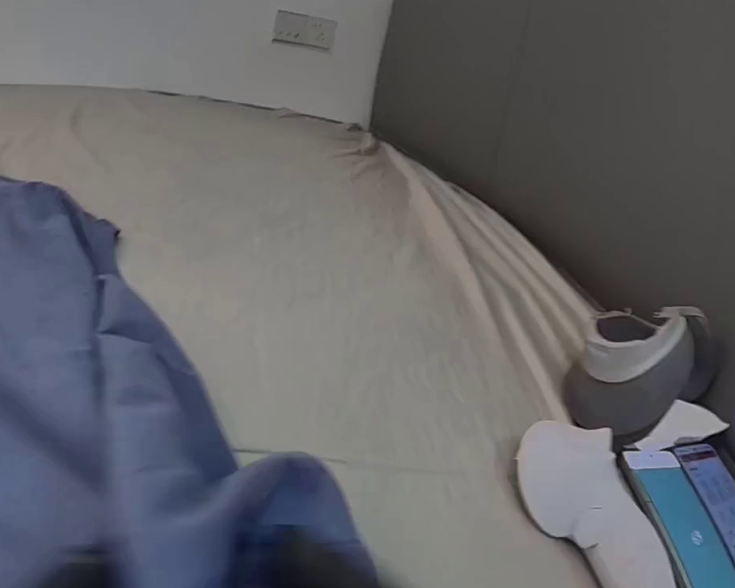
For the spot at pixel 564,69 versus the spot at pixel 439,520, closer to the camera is the spot at pixel 439,520.
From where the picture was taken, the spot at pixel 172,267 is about 0.303 metres away.
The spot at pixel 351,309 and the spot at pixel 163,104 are 0.906 metres apart.
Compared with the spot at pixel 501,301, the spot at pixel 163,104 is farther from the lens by 0.525 metres.
